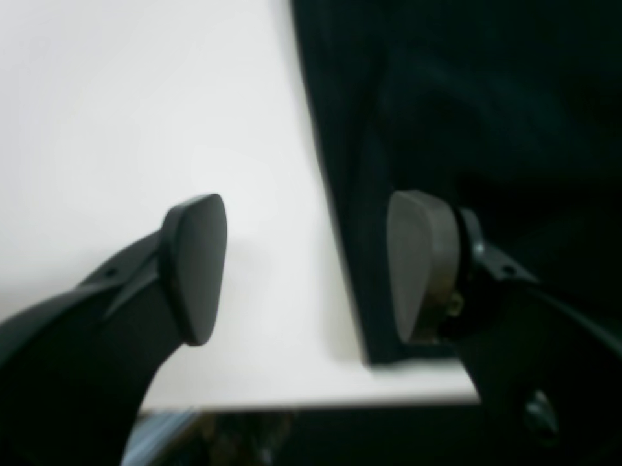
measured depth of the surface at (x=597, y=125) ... 16.0 cm
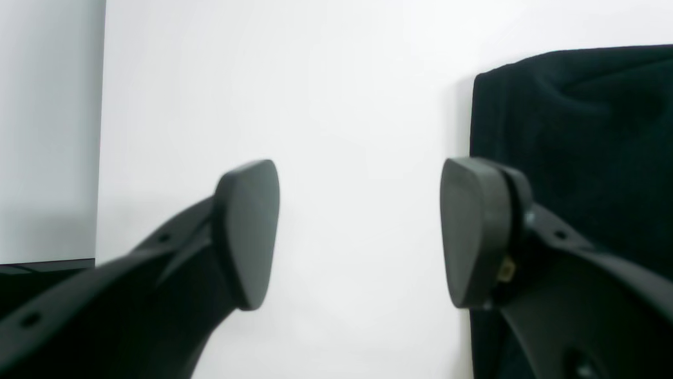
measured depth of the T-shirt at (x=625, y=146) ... 17.4 cm
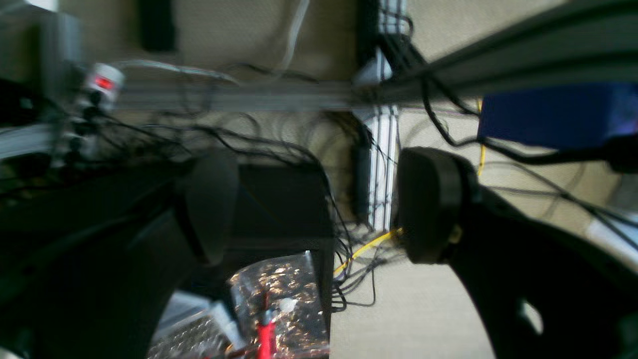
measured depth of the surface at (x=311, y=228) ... 33.8 cm
